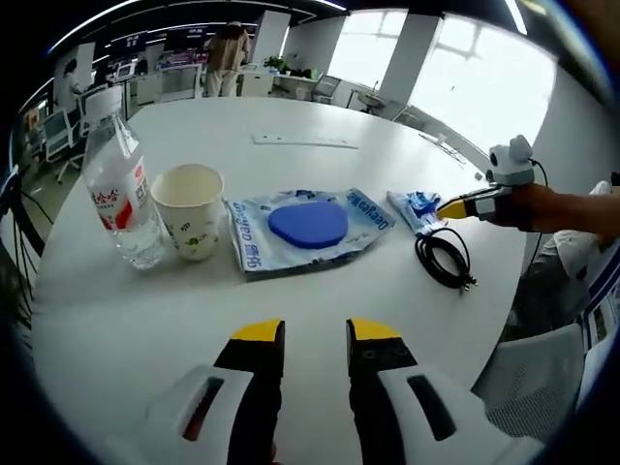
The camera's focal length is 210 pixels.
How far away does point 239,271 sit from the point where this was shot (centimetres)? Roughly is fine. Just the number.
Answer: 20
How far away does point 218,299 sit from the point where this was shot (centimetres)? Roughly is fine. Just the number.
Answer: 17
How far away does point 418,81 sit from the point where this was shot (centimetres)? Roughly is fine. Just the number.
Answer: 199
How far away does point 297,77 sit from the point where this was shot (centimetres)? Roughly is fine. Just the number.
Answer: 264
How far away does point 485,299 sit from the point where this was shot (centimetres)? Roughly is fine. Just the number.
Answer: 25
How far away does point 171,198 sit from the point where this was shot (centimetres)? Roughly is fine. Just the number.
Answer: 17
